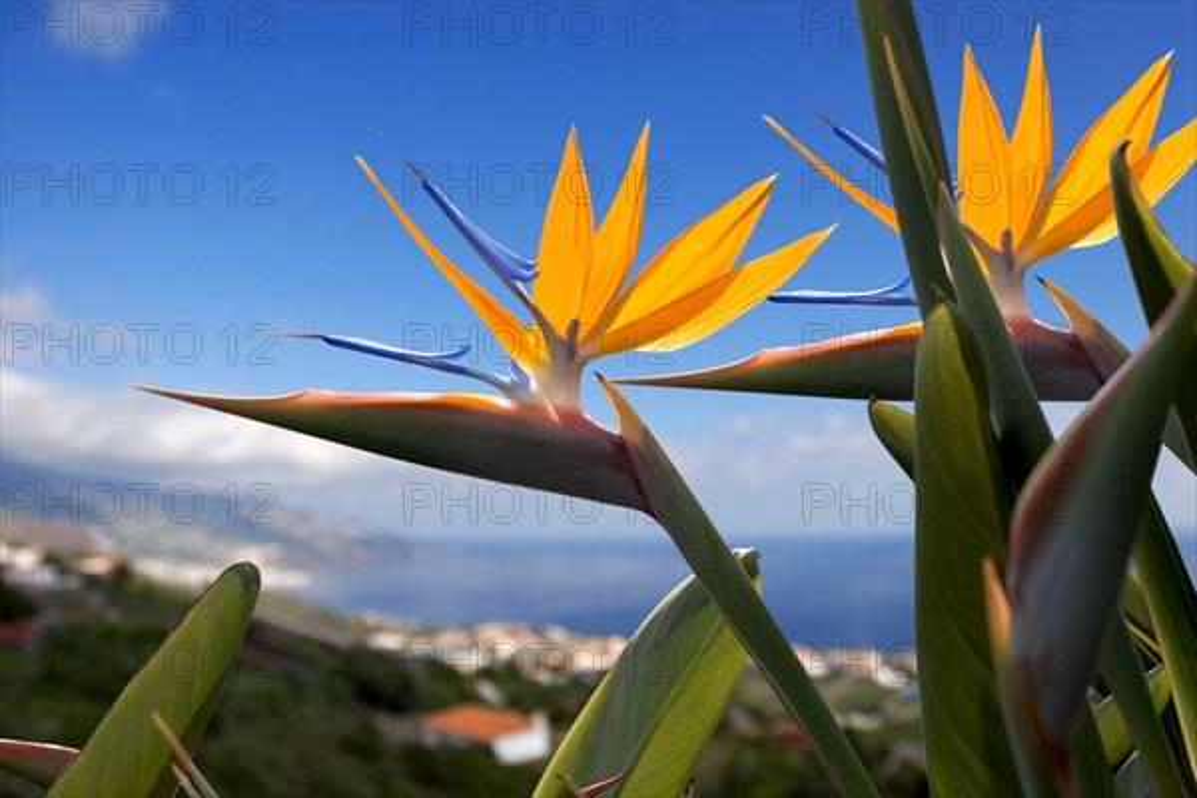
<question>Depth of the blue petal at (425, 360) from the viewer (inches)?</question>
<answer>23.2in</answer>
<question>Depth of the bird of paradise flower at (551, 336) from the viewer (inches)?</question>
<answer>22.6in</answer>
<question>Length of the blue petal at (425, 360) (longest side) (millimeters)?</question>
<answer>84mm</answer>
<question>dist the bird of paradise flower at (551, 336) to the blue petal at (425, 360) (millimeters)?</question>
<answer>46mm</answer>
